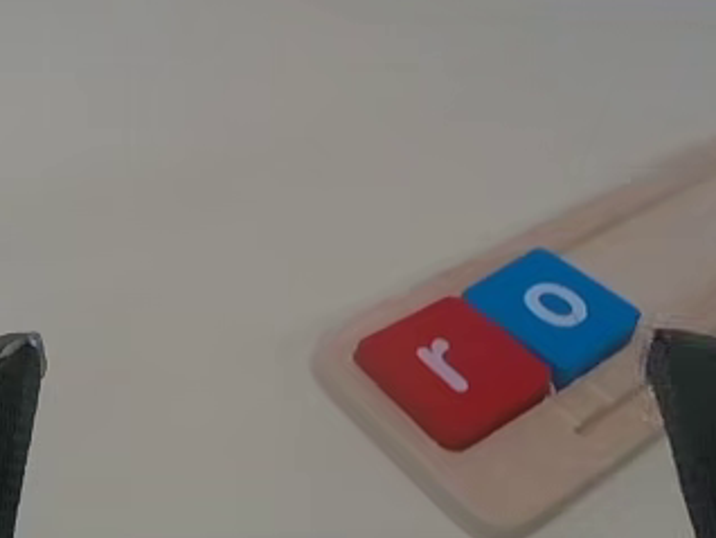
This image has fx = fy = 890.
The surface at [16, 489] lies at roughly 0.09 m from the camera.
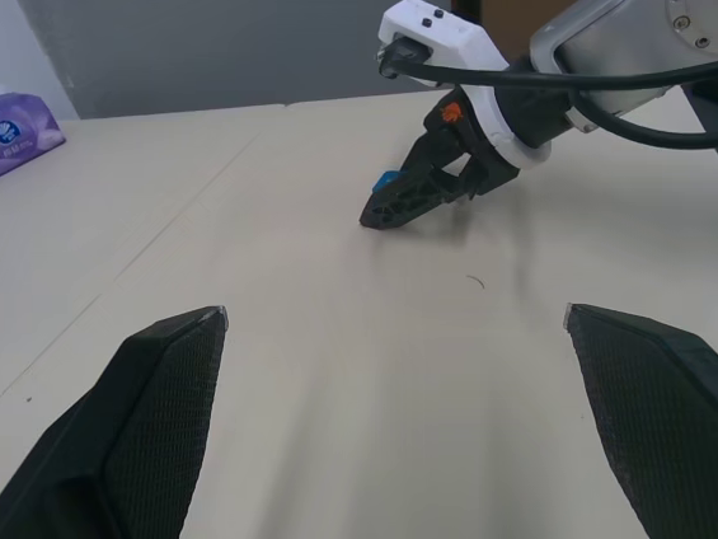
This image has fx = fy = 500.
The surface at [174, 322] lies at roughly 0.09 m from the camera.
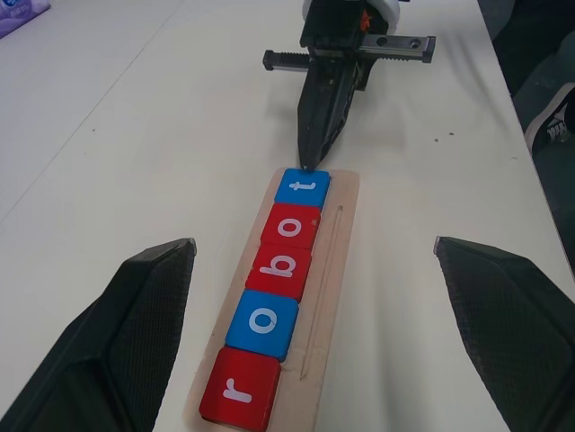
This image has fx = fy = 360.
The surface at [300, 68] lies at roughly 0.26 m from the camera.
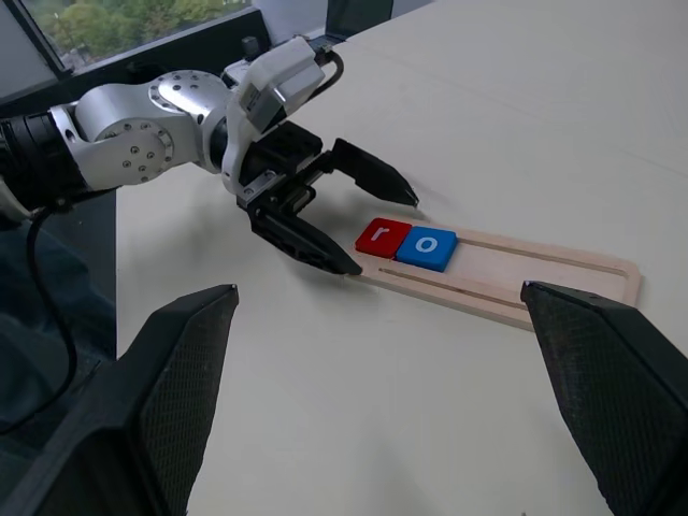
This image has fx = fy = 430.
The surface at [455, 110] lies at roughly 0.39 m from the camera.
